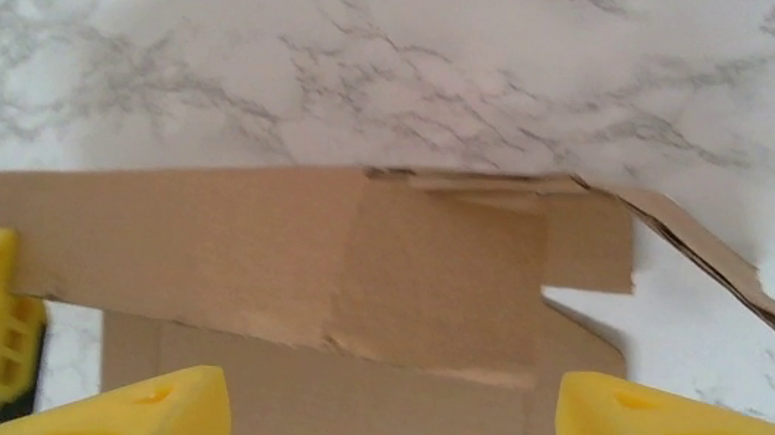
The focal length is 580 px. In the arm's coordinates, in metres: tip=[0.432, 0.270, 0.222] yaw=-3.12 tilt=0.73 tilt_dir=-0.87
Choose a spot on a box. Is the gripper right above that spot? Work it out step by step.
Box: at (368, 309)
Spot straight below the gripper: (487, 352)
Gap right in the image ≈ -0.028 m
Gap up in the image ≈ 0.009 m
Image right, in the arm's axes = (cos(yaw), sin(yaw)) = (cos(-3.12), sin(-3.12)) = (-1.000, -0.022)
Image up, in the arm's axes = (-sin(yaw), cos(yaw)) = (0.022, -1.000)
Move = gap right · image right + gap up · image up = -0.028 · (-1.000, -0.022) + 0.009 · (0.022, -1.000) = (0.028, -0.008) m
New position = tip + move = (0.432, 0.270) + (0.028, -0.008) = (0.460, 0.262) m
Distance to move = √(0.028² + (-0.008)²) = 0.029 m
Lined up (within 0.02 m)? 0.029 ≥ 0.02, so no
